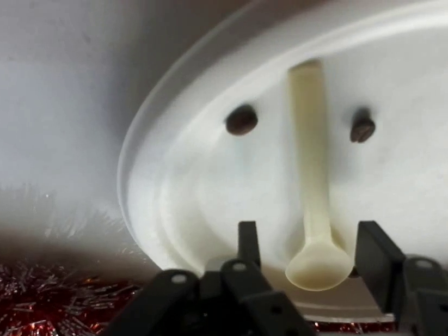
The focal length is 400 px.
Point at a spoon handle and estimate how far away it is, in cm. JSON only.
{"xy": [306, 75], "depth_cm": 11.8}
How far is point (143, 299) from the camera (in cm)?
10.8
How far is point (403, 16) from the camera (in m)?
0.093
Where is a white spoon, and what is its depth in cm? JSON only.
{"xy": [320, 267], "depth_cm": 21.0}
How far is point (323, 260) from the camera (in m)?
0.203
